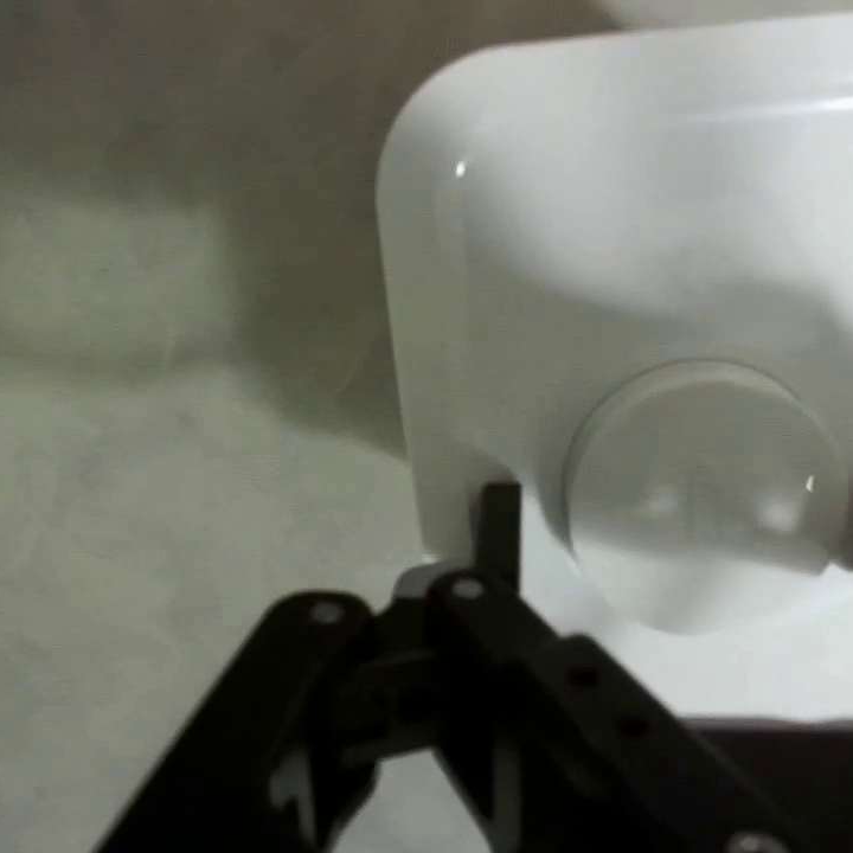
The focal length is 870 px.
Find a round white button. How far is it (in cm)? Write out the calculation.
Pixel: (705, 472)
Edges: (601, 594), (801, 405)
Size in the image = √((801 − 601)² + (594 − 405)²) = 275 px
True size ≈ 5.3 cm
Distance from the camera = focal length × true size / size in the image = 870 × 5.3 / 275 = 16.8 cm
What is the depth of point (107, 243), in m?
0.30
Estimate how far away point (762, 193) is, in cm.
16.1
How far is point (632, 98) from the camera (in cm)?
15.5
